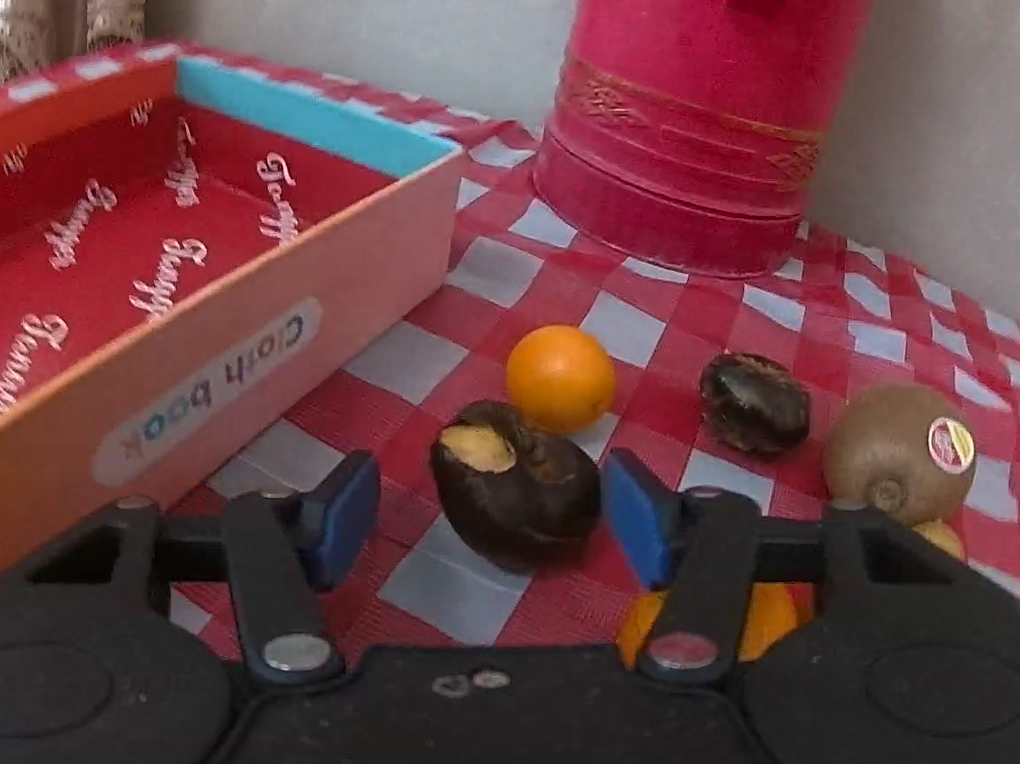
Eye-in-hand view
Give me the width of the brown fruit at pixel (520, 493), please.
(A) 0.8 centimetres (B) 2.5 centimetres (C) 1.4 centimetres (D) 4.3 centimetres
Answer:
D
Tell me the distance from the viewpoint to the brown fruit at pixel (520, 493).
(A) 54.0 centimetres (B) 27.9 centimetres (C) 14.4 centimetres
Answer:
C
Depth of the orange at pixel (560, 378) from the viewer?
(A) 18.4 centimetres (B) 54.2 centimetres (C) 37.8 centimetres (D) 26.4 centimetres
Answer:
A
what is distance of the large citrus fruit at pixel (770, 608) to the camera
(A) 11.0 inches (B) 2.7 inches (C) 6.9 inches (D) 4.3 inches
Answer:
D
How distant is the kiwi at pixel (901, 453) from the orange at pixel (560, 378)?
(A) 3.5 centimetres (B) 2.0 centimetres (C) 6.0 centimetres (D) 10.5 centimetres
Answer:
D
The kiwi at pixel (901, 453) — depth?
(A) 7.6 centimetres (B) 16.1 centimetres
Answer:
B
